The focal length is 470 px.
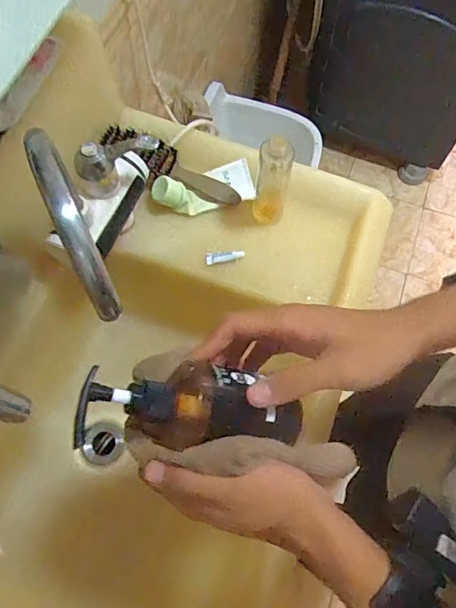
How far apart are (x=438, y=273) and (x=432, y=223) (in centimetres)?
21.0

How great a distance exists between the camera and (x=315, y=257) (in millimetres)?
673

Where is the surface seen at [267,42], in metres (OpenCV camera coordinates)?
(0.138, -0.885, 1.600)

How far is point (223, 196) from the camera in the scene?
67.2 cm

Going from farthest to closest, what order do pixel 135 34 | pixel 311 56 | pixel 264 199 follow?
pixel 311 56 → pixel 135 34 → pixel 264 199

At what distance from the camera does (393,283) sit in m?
1.504

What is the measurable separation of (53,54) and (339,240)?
1.435 feet

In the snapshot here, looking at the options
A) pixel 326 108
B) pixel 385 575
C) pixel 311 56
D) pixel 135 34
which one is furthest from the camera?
pixel 326 108

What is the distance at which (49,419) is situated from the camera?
2.255 ft

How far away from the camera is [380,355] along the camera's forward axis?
0.299 metres

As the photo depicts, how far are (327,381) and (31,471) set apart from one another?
51.9 centimetres

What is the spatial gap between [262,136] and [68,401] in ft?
3.099

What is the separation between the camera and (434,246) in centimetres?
157.1

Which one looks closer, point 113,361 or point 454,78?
point 113,361

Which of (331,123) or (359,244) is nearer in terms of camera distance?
(359,244)

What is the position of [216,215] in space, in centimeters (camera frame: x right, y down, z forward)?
(-1.5, -12.7, 67.7)

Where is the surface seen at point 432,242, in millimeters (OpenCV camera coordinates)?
(708, -211, 1580)

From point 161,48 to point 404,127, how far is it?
35.92 inches

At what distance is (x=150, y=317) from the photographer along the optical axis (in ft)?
2.354

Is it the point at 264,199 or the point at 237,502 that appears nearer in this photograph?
the point at 237,502

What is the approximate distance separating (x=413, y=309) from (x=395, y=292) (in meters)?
1.235

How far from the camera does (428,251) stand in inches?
61.47

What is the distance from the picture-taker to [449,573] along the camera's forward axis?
29.6 centimetres
